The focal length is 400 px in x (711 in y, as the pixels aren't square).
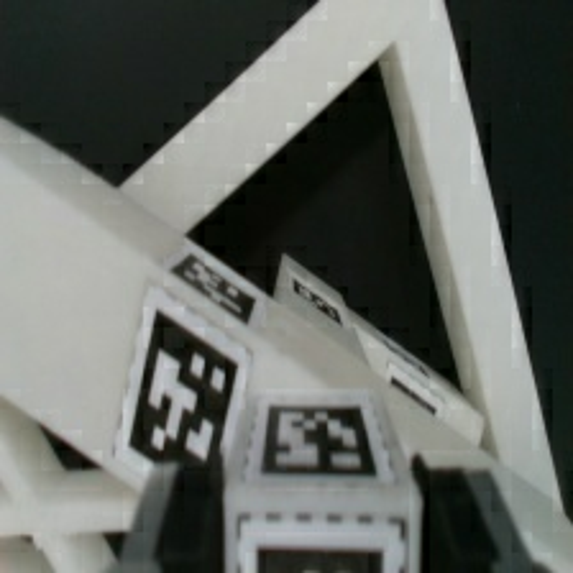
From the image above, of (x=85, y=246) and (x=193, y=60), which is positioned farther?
(x=193, y=60)

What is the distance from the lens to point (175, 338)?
0.312 ft

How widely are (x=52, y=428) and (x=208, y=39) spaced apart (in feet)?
0.39

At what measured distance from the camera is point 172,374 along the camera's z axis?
0.315ft

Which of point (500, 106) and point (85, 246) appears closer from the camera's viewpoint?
point (85, 246)

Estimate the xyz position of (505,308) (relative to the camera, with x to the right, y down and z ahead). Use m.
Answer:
(0.087, 0.006, 0.165)

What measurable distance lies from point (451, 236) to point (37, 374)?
142 millimetres

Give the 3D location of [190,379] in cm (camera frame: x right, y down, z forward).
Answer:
(-2.4, 1.3, 9.6)

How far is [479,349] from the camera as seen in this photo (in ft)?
0.55

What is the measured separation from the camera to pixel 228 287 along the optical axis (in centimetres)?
11.0

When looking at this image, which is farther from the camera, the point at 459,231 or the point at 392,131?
the point at 392,131

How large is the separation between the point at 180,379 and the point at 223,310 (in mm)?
14

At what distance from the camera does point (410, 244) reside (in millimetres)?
190

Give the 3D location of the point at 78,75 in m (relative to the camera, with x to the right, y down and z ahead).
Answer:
(-0.095, -0.052, 0.181)

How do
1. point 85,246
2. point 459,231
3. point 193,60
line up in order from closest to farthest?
1. point 85,246
2. point 459,231
3. point 193,60

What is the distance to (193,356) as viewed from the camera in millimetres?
95

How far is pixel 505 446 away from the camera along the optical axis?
169 mm

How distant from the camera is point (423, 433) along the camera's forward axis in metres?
0.12

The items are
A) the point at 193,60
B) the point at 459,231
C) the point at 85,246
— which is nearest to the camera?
the point at 85,246

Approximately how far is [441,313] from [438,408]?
0.126 feet

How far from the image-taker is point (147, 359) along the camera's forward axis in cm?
9.6

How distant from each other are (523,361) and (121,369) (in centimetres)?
15.3

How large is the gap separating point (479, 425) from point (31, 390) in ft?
0.53
